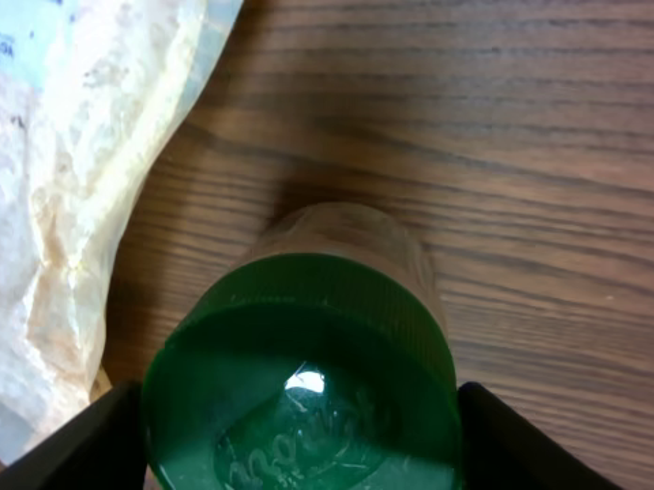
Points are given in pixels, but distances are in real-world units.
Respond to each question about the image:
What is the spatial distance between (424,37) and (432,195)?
0.163ft

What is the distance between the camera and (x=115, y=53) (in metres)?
0.112

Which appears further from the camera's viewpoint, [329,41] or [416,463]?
[329,41]

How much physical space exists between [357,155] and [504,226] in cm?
5.5

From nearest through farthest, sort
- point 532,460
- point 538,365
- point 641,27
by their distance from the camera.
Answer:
point 532,460 → point 641,27 → point 538,365

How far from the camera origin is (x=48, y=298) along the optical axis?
14.4cm

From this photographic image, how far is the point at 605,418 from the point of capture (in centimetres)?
16.7

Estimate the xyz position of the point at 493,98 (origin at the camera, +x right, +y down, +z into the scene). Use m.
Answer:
(0.052, -0.046, 0.140)

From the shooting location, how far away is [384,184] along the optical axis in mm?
152

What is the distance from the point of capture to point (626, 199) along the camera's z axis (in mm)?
144

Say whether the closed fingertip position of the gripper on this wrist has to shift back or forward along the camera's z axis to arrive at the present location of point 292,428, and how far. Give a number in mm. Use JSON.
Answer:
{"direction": "back", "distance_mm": 20}

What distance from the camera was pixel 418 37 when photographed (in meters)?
0.138

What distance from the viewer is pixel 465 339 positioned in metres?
0.164

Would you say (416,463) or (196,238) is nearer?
(416,463)

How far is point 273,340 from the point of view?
0.072m

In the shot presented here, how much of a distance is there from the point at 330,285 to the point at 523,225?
0.100 meters

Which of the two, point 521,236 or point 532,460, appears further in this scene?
point 521,236

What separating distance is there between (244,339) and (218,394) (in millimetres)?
11

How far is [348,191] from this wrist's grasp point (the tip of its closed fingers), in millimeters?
80

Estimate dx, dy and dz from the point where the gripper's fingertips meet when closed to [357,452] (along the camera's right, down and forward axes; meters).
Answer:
(0.008, 0.001, -0.020)

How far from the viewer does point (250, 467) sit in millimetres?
77

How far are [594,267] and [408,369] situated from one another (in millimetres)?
112

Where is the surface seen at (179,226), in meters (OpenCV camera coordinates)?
(-0.056, -0.007, 0.166)

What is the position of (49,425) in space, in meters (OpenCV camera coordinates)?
(-0.110, 0.072, 0.171)

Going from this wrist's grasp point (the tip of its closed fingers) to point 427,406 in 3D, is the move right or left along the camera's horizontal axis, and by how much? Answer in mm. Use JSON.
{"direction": "right", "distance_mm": 20}

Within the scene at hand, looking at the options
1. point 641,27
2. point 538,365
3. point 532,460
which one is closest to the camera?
point 532,460

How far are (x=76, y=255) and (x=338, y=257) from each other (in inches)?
3.74
